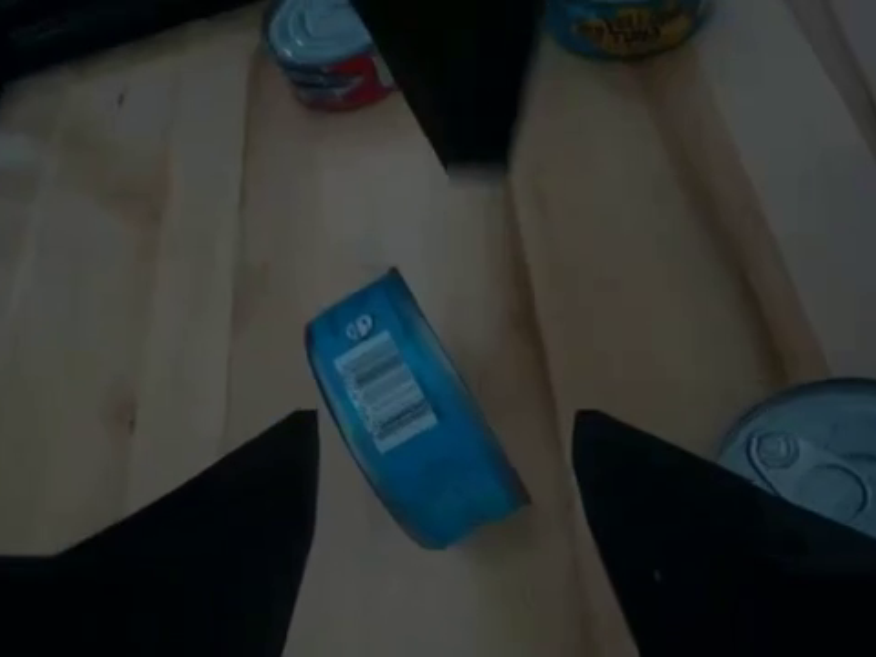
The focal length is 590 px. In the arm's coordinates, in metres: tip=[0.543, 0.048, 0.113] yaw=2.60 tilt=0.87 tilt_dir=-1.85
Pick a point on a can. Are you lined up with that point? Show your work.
Can: at (411, 438)
Where the gripper would land if it went straight down: (489, 489)
Error right in the image ≈ -0.016 m
Error up in the image ≈ 0.010 m
Image right, in the arm's axes = (cos(yaw), sin(yaw)) = (cos(2.60), sin(2.60)) = (-0.857, 0.516)
Image up, in the arm's axes = (-sin(yaw), cos(yaw)) = (-0.516, -0.857)
Move = error right × image right + error up × image up = -0.016 × (-0.857, 0.516) + 0.010 × (-0.516, -0.857) = (0.009, -0.017) m
Target = tip + move = (0.543, 0.048) + (0.009, -0.017) = (0.552, 0.031) m
Distance to move = √(0.009² + (-0.017)²) = 0.019 m
Lined up (within 0.02 m)? 0.019 < 0.02, so yes
